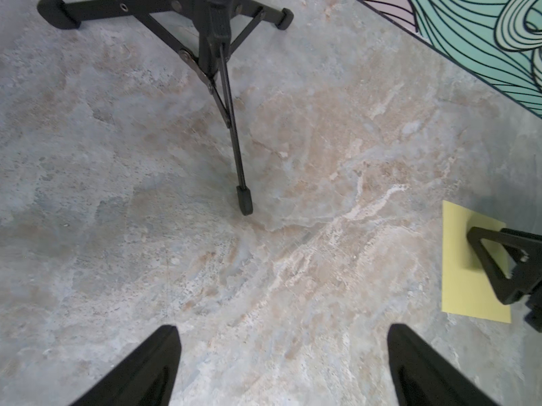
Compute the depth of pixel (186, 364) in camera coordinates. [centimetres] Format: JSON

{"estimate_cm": 16.6}

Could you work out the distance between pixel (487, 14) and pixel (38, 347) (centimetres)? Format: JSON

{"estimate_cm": 57.8}

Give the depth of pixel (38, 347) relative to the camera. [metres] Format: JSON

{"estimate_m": 0.149}

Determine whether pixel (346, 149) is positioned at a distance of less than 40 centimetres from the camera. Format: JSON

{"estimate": true}

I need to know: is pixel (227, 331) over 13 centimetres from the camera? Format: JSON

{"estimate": true}

